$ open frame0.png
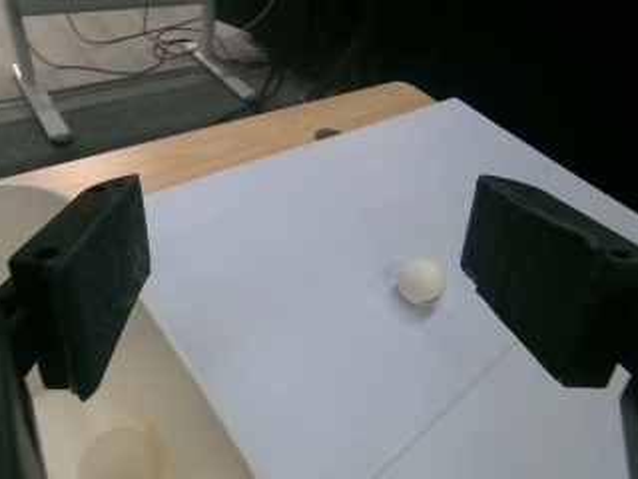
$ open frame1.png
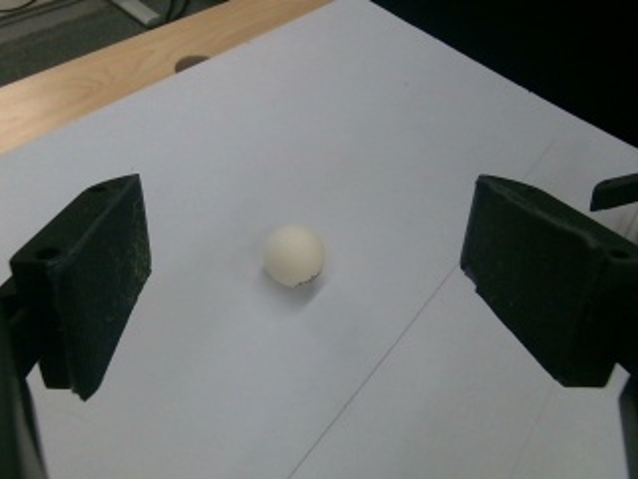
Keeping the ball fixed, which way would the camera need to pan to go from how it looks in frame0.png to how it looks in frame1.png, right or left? right
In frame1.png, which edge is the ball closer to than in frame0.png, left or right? left
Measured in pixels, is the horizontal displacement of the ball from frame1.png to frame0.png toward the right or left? right
